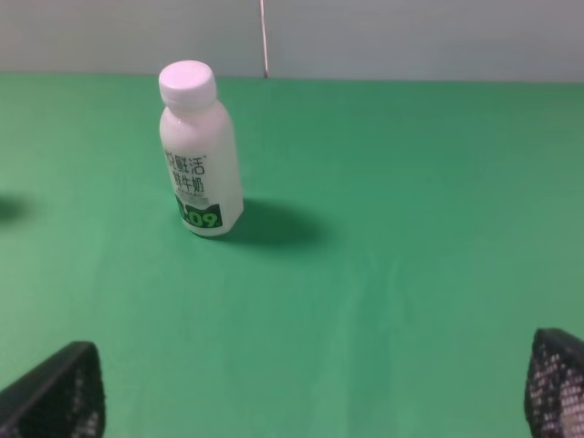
The estimated depth of point 363,95 from the camera is 0.656 m.
The range from the camera to point 474,105 is 0.634 m.
Taking depth into account, point 230,237 and point 28,24 are 0.399 m apart.
Looking through the camera, point 57,167 is about 0.579 m away.
